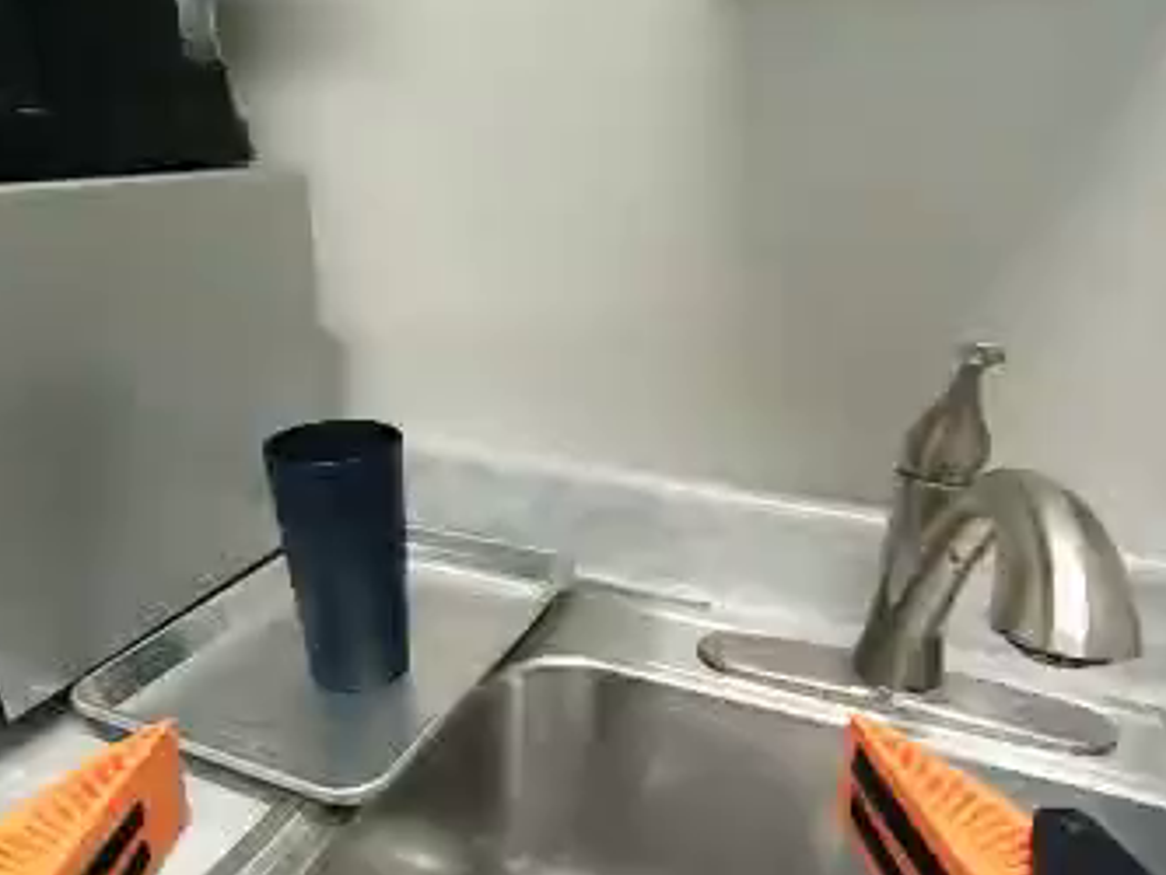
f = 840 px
If you're looking at the dark blue cup at (337, 467) in the image and want to look at the brushed metal faucet at (1059, 607) next, which way do you shift your gaze, right or left? Answer in JSON.
Answer:
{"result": "right"}
Is it true or false that the dark blue cup at (337, 467) lies on the side of the brushed metal faucet at (1059, 607) opposite the left? Answer in JSON.
Answer:
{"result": "false"}
Would the dark blue cup at (337, 467) take up less of the picture if it were relocated to the brushed metal faucet at (1059, 607)'s position? Answer in JSON.
Answer:
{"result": "no"}
Suppose the picture is drawn on a screen starting at its top row. Which shows up first, the brushed metal faucet at (1059, 607) or the dark blue cup at (337, 467)? Answer in JSON.
Answer:
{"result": "the dark blue cup"}
